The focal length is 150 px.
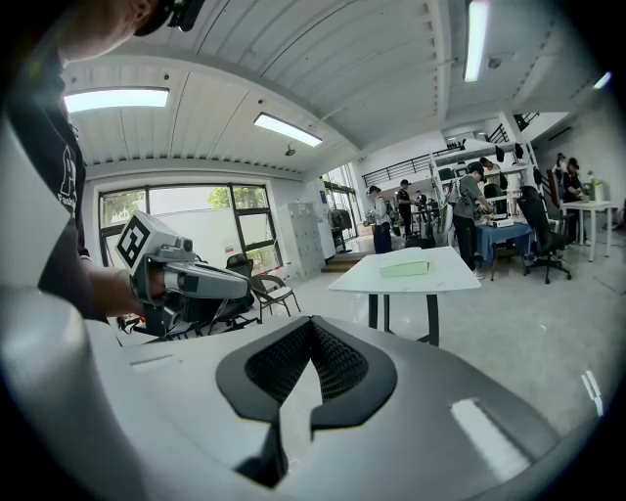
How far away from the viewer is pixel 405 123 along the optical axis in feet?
7.46

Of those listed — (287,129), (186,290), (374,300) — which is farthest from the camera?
(287,129)

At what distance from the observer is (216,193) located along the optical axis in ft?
9.19

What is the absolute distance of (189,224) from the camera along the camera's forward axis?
7.767 feet

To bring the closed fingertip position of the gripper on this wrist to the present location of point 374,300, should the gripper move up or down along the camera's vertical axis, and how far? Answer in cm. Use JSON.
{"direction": "down", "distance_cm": 27.1}

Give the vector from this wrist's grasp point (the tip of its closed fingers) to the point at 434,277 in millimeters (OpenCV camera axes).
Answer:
(560, 92, 452)

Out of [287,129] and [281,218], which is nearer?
[287,129]

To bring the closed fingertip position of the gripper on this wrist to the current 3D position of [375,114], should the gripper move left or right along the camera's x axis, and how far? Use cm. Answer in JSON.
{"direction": "right", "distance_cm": 111.5}

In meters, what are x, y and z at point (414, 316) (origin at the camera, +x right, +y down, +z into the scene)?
(1.060, 0.748, 1.299)

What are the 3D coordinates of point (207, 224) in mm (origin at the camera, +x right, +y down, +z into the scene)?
(-2148, -427, 2633)

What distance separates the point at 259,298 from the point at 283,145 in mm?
2809

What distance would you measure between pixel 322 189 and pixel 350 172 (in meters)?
1.63

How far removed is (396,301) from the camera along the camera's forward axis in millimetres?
1663

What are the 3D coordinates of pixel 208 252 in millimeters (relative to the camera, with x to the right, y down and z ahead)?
(-2069, 146, 2579)

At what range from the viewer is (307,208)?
12.347ft

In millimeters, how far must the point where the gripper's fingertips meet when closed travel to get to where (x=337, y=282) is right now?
768

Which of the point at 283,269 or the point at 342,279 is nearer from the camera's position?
the point at 342,279

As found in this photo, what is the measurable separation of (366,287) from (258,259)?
3169mm

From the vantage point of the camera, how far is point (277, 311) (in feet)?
7.14

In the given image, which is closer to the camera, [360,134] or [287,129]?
[287,129]

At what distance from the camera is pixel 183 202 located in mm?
2299

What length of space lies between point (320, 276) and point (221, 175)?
3131 mm

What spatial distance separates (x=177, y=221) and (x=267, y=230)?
6.712 ft

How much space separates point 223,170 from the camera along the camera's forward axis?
2.54 metres

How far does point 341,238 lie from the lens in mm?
4919

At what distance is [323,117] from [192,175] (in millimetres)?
2498

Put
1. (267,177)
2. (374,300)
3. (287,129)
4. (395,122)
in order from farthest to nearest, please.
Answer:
(267,177), (395,122), (287,129), (374,300)
